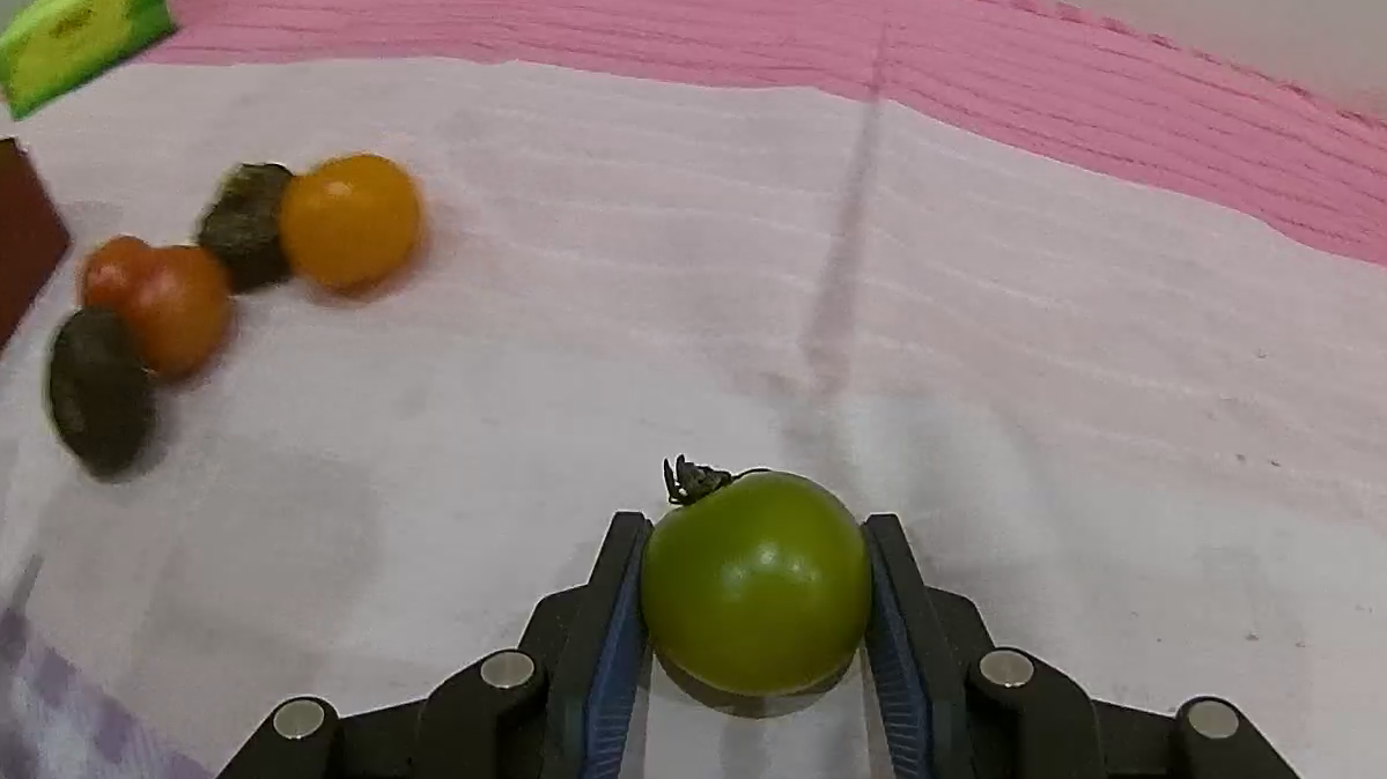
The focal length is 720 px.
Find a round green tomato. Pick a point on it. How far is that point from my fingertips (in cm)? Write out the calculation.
Where the fingertips would meet: pixel (759, 548), depth ≈ 12.9 cm
Round green tomato: pixel (755, 575), depth ≈ 9.4 cm
Forward = object depth - fingertip depth = 9.4 - 12.9 = -3.5 cm
Right of the fingertips ≈ -0.1 cm
Down from the fingertips ≈ -0.6 cm
Total distance = sqrt(forward^2 + right^2 + down^2) = sqrt((-3.5)^2 + (-0.1)^2 + (-0.6)^2) = 3.6 cm
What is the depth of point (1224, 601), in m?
0.122
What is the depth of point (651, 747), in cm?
10.4
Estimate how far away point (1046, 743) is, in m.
0.063
